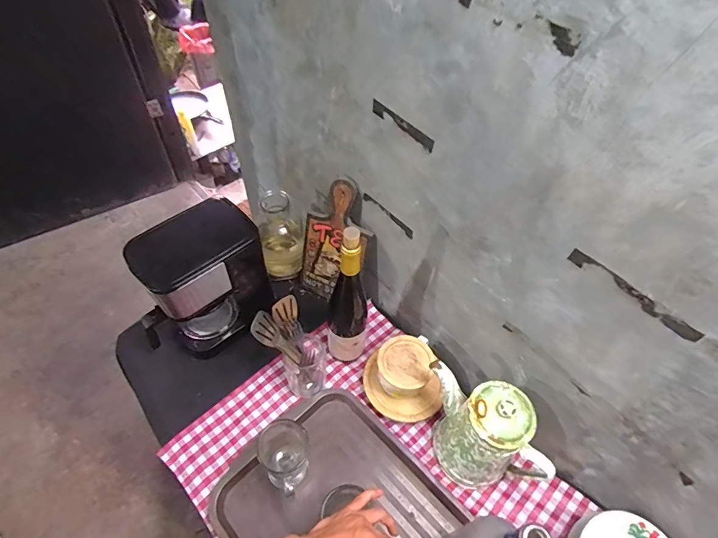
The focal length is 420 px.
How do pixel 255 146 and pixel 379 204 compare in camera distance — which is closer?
pixel 379 204

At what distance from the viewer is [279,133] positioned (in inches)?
35.24

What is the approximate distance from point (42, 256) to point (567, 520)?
1.853m

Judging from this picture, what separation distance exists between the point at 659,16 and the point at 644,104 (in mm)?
67

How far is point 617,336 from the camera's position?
50.7 cm

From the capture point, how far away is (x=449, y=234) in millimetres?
651

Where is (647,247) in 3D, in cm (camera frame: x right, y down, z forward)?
(28.9, -2.2, 42.2)

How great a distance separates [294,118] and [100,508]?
123.1 centimetres

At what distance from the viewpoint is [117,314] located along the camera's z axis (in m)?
1.510

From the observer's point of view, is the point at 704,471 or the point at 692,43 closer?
the point at 692,43

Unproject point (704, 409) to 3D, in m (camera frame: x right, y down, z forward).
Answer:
(0.383, 0.156, 0.467)

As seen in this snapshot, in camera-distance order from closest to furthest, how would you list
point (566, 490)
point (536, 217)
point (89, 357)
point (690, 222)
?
1. point (690, 222)
2. point (536, 217)
3. point (566, 490)
4. point (89, 357)

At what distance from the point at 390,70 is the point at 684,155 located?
0.357m

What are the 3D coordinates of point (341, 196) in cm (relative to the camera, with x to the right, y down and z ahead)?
(-3.2, -13.4, 77.6)

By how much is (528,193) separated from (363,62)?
0.972 feet

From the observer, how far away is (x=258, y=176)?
3.508 ft

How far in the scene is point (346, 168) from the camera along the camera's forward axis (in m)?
0.750

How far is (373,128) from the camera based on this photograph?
651 mm

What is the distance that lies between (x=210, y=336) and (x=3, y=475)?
952 millimetres

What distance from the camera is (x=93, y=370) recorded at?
140.5cm

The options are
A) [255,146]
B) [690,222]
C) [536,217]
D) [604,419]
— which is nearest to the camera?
[690,222]

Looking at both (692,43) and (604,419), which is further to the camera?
(604,419)

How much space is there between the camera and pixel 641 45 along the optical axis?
1.121 feet
